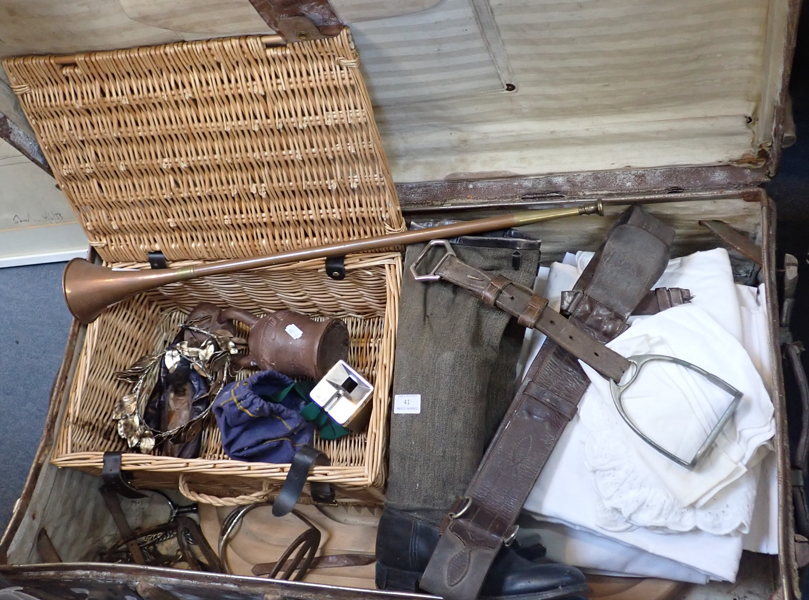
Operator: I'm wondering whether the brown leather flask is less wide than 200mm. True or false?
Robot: True.
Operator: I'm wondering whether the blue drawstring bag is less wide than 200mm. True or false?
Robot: True.
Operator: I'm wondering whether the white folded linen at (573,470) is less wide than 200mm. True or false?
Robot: False.
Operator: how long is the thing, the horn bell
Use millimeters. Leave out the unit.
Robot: 139
